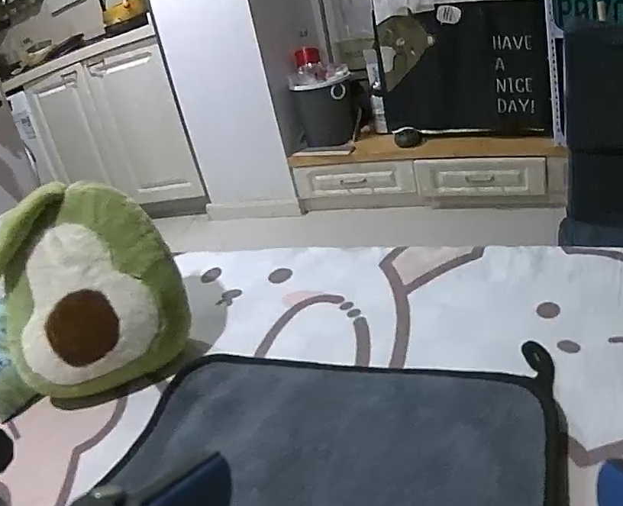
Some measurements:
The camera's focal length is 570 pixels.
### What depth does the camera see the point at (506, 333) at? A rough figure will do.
0.4 m.

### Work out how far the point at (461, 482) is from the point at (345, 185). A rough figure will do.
2.0 m.

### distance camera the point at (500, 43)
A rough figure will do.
1.8 m.

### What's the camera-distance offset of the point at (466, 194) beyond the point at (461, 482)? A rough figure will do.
1.8 m.

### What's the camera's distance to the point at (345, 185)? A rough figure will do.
2.2 m.

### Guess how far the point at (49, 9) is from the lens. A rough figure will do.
2.8 m.

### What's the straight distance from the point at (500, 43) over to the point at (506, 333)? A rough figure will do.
1.7 m.

